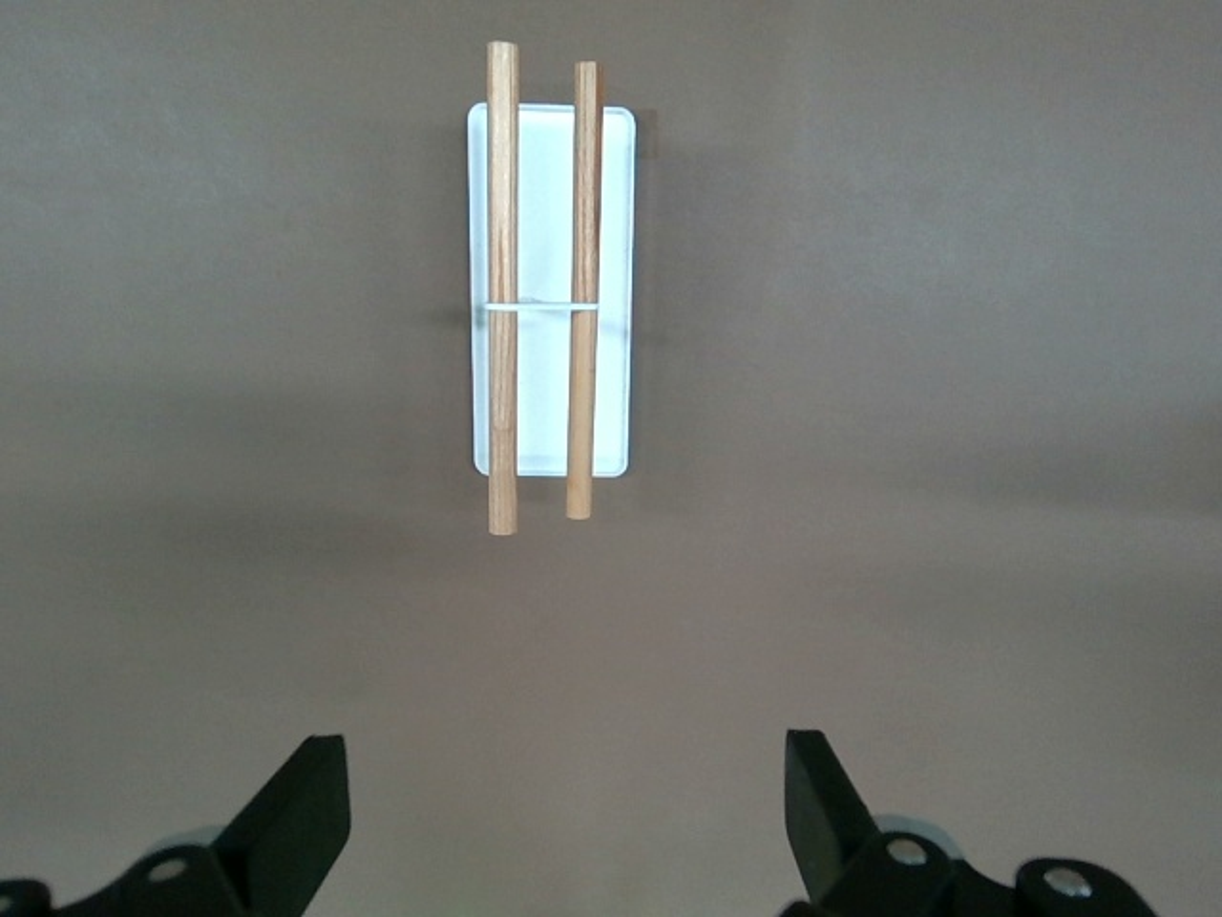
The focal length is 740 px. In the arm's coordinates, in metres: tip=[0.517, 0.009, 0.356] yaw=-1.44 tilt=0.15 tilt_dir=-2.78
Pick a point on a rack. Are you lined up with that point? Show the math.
Rack: at (547, 277)
Where the gripper would land: (581, 468)
Offset right in the image ≈ -0.021 m
Offset up in the image ≈ 0.107 m
Image right, in the arm's axes = (cos(yaw), sin(yaw)) = (cos(-1.44), sin(-1.44)) = (0.130, -0.991)
Image up, in the arm's axes = (-sin(yaw), cos(yaw)) = (0.991, 0.130)
Move = offset right × image right + offset up × image up = -0.021 × (0.130, -0.991) + 0.107 × (0.991, 0.130) = (0.103, 0.035) m
Goal = tip + move = (0.517, 0.009) + (0.103, 0.035) = (0.620, 0.044) m
Distance to move = √(0.103² + 0.035²) = 0.109 m
Lined up (within 0.02 m)? 0.109 ≥ 0.02, so no
